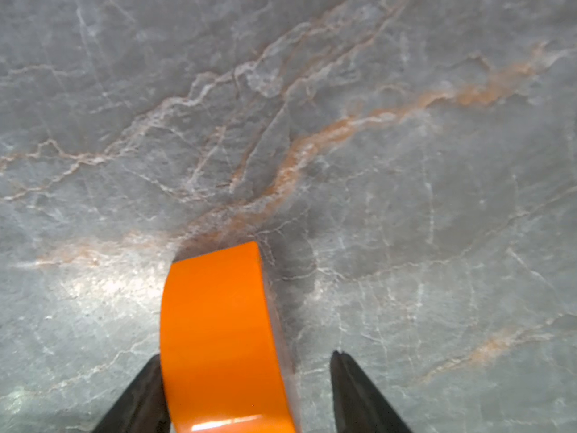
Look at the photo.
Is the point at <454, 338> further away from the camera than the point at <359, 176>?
yes
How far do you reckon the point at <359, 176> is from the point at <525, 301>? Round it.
0.09 m
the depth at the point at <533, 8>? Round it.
0.09 m
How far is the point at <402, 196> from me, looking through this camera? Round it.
0.11 m
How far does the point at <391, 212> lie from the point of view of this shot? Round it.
0.11 m
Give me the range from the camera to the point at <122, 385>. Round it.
0.12 m
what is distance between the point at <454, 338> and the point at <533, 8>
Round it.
0.11 m
